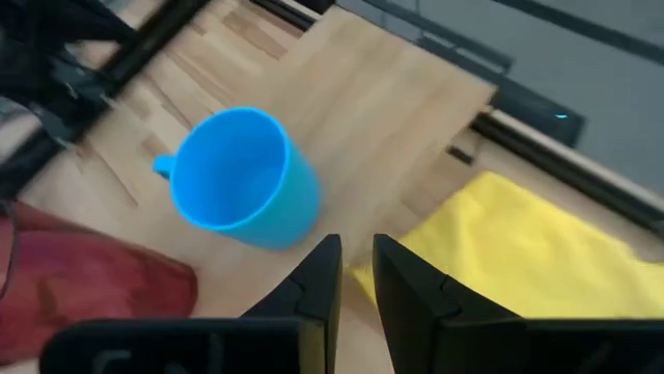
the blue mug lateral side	Left
